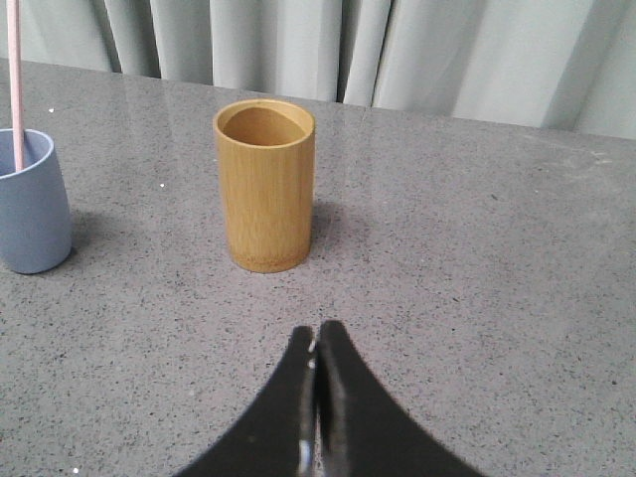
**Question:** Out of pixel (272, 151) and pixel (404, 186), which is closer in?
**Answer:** pixel (272, 151)

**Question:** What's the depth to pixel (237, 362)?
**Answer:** 0.361 meters

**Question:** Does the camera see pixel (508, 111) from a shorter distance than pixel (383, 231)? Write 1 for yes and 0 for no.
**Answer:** 0

